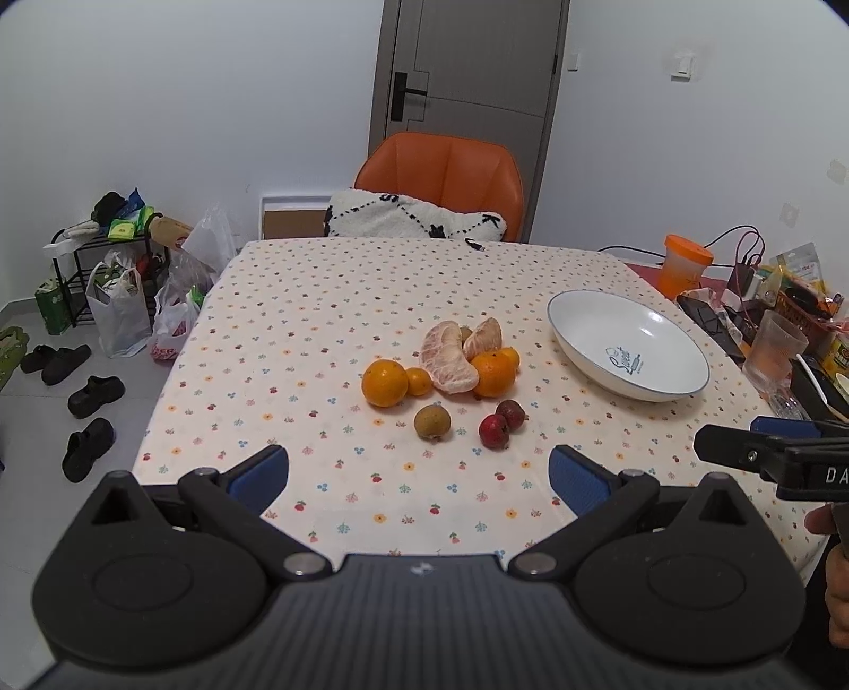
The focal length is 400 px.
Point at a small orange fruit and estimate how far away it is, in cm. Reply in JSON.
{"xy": [384, 384], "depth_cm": 30.0}
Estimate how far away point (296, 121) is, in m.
1.441
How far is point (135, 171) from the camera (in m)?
1.336
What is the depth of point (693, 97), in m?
0.818
